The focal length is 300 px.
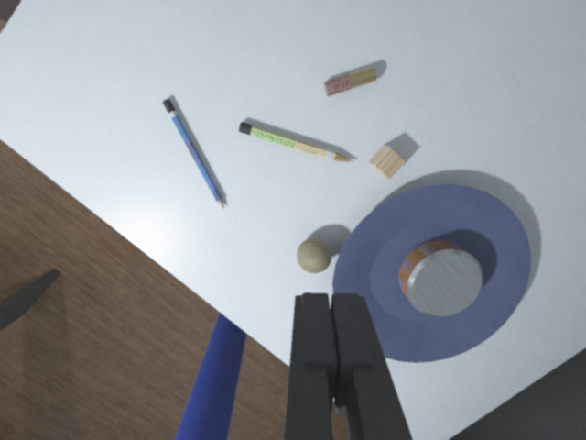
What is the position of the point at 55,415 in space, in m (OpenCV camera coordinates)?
(-1.295, 1.066, 1.633)

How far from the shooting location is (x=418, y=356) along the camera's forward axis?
0.382m

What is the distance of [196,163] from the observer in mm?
317

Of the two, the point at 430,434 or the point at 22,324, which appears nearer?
the point at 430,434

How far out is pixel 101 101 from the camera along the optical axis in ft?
0.995

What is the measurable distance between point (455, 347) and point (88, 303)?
1.603 m

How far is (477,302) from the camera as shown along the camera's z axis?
37.4cm

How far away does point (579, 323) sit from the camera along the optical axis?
1.304 feet

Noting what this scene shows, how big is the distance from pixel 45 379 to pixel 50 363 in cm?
11.1

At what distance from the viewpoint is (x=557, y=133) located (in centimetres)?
32.3

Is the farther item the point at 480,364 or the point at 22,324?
the point at 22,324

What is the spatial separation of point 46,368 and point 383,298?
1926 millimetres

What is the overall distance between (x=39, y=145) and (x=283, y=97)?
0.260m

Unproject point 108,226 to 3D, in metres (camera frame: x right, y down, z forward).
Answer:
(-0.814, 0.030, 1.322)

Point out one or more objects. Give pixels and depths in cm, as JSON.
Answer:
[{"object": "battery", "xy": [350, 81], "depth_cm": 29.0}, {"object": "plate", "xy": [417, 226], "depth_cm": 34.7}, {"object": "block", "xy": [386, 161], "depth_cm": 30.5}, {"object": "pencil", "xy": [291, 142], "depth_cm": 31.0}, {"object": "ball", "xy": [314, 255], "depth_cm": 31.8}, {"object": "can", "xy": [440, 278], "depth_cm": 32.8}]

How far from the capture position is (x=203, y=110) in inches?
12.13

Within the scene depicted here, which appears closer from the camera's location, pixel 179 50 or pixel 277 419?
pixel 179 50

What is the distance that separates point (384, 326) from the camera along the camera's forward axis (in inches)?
14.97
